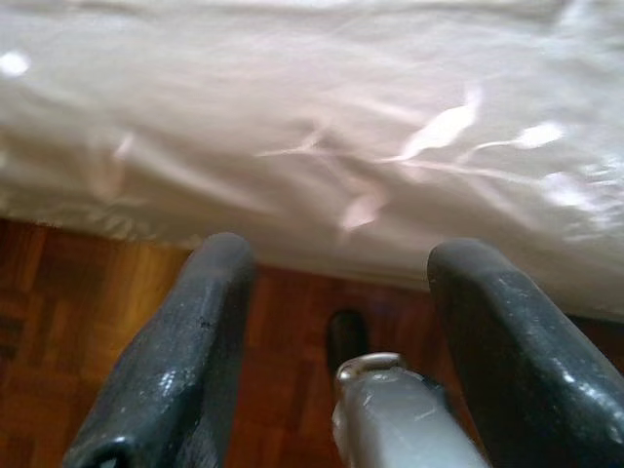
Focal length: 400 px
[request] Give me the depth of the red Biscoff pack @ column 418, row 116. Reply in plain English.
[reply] I'd need a view that shows the red Biscoff pack, and this one doesn't.
